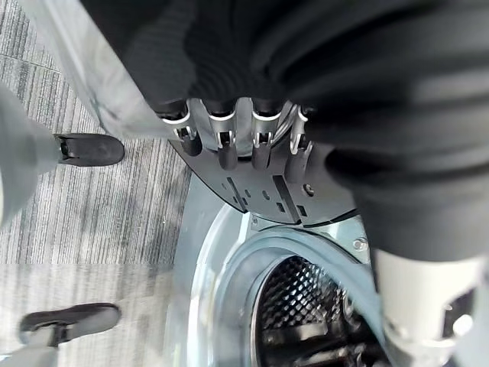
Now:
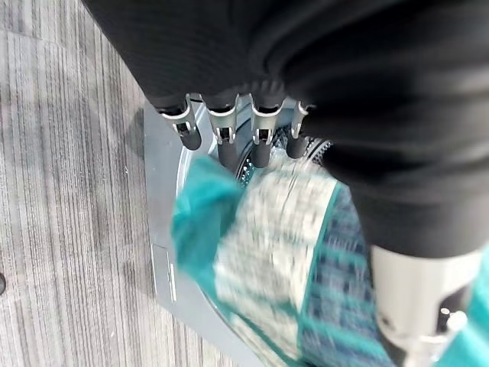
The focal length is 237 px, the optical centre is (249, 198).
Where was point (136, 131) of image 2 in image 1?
[182, 184]
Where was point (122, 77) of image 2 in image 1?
hidden
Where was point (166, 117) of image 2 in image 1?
on the gripper
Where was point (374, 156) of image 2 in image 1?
on the gripper
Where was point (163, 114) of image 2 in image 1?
on the gripper
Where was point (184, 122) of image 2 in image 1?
on the gripper
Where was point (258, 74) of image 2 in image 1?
on the gripper
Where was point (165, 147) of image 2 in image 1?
[197, 215]
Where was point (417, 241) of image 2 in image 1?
on the gripper
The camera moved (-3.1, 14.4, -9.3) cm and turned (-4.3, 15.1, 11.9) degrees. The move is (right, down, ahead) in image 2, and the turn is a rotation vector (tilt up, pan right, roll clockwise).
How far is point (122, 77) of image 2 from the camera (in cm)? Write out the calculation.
Match in image 1: hidden, so can't triangulate
Depth ≈ 59.3 cm
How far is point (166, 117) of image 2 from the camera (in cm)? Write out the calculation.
Match in image 1: it moves with the camera, so can't triangulate
Depth ≈ 11.6 cm
